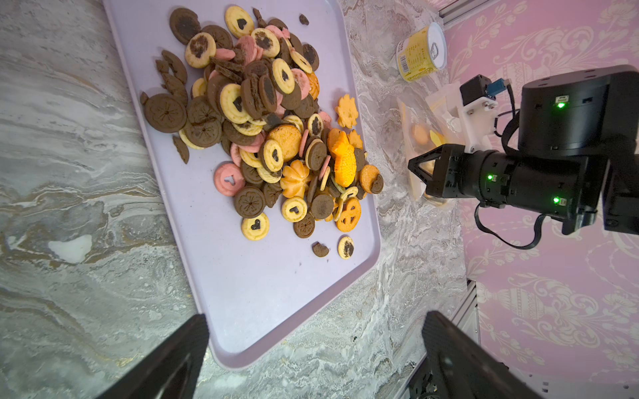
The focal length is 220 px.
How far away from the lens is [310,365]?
291 millimetres

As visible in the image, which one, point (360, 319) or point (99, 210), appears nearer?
point (99, 210)

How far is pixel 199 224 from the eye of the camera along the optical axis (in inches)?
8.19

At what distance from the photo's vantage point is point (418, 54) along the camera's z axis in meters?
0.399

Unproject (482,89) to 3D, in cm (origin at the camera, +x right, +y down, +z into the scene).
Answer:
(20.8, -12.5, 28.0)

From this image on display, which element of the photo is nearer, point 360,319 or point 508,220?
point 360,319

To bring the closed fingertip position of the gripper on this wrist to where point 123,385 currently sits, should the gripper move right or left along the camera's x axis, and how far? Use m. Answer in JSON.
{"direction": "left", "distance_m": 0.052}

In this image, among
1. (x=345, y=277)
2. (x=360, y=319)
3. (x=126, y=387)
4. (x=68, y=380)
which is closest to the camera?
(x=126, y=387)

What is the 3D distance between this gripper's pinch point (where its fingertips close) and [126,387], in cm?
6.2

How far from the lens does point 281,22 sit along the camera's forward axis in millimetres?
261

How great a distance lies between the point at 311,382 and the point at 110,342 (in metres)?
0.229

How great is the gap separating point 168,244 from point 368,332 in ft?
1.060

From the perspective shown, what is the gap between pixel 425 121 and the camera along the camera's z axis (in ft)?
1.636

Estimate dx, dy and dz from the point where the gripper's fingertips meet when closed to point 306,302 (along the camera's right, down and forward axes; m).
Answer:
(-0.014, 0.075, 0.188)

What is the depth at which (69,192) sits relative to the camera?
0.520ft

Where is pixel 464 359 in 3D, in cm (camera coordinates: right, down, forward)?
(4.7, 4.9, 7.1)

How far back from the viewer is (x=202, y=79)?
19.9 cm

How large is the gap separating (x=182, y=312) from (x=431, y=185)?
1.030 feet

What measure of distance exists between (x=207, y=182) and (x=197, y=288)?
92mm

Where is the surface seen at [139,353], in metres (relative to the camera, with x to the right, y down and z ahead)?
(-0.144, 0.120, 0.182)

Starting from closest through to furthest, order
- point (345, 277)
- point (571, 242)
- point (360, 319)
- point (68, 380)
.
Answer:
1. point (68, 380)
2. point (345, 277)
3. point (360, 319)
4. point (571, 242)

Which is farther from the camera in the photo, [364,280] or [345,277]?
[364,280]

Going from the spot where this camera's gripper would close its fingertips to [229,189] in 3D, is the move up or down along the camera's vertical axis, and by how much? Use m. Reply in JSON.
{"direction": "up", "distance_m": 0.057}

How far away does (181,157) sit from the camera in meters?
0.198

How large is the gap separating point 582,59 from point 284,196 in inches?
26.72

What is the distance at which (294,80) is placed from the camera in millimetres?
233

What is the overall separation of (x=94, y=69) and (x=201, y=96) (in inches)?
2.84
